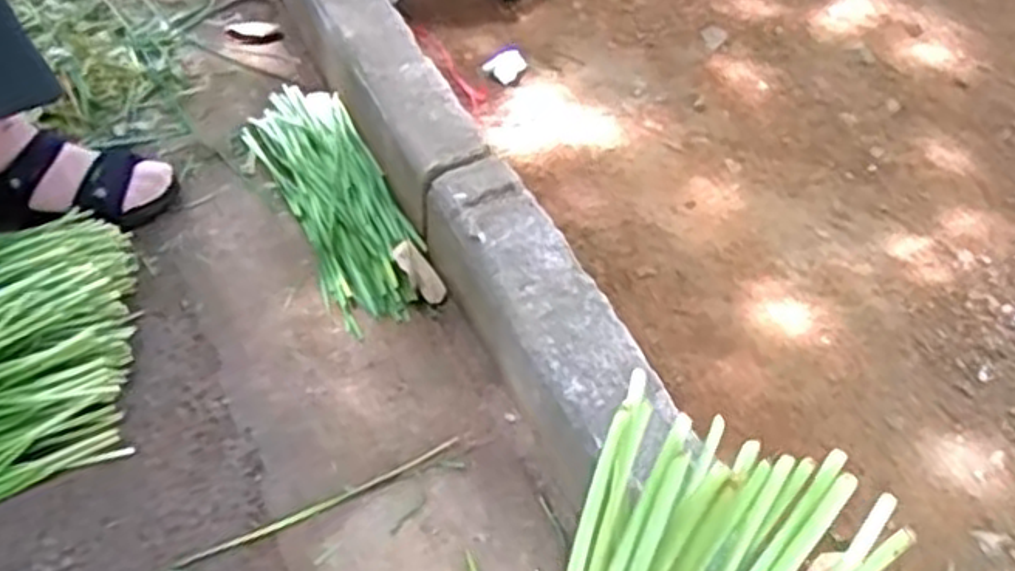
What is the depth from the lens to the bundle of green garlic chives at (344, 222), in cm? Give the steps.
Edge pixels: (275, 92), (401, 318)
True size parallel to the image plane ≈ 30.0 cm
Size in the image = √((401 - 275)² + (318 - 92)²) = 259 px
Focal length ≈ 960 px
Depth = focal length × true size / size in the image = 960 × 30.0 / 259 = 111.2 cm
